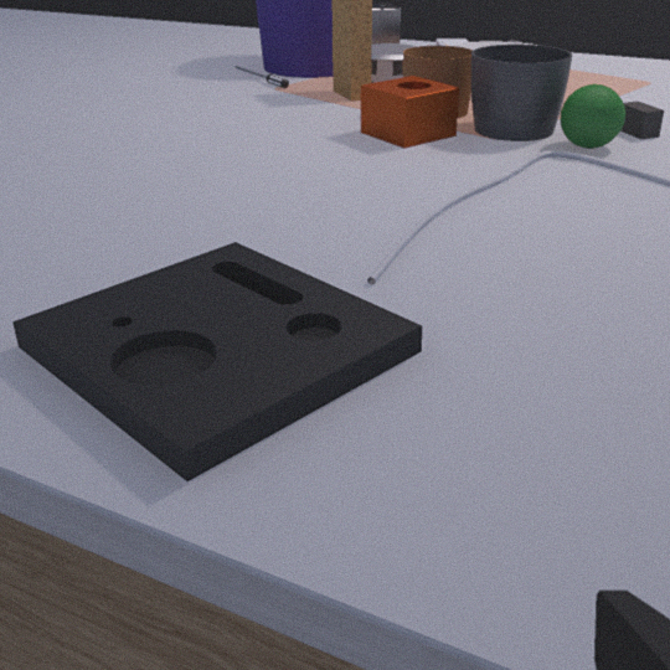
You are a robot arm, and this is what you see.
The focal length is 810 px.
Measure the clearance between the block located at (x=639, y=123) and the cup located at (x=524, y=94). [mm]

57 millimeters

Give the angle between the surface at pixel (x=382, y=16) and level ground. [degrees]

90 deg

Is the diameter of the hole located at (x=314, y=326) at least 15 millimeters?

yes

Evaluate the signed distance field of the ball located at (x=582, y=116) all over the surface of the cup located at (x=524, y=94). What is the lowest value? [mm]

10 millimeters

